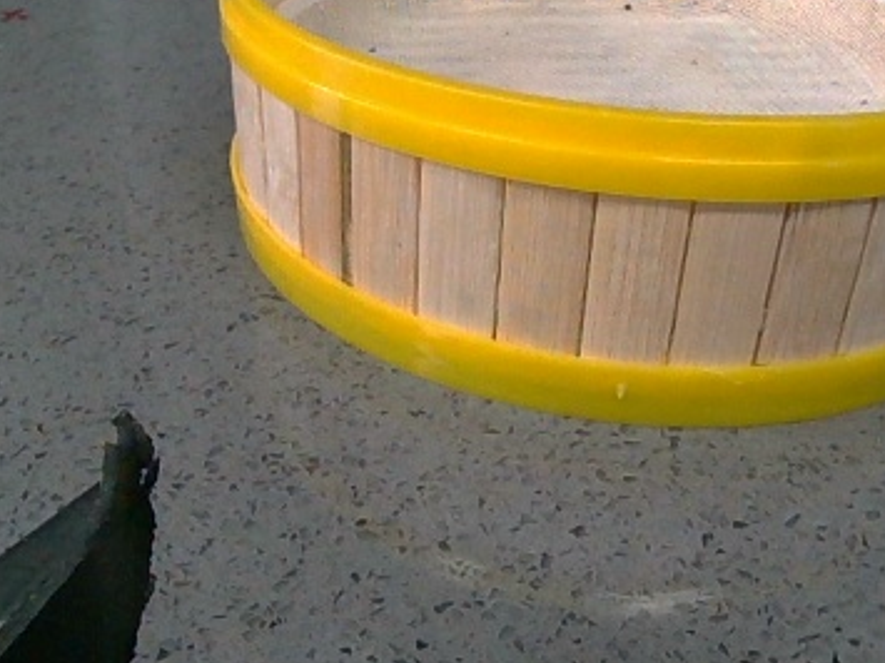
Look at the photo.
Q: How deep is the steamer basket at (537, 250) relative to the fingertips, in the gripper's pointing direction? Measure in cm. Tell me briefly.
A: 9.0 centimetres forward.
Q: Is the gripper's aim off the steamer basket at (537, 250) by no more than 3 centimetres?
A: Yes
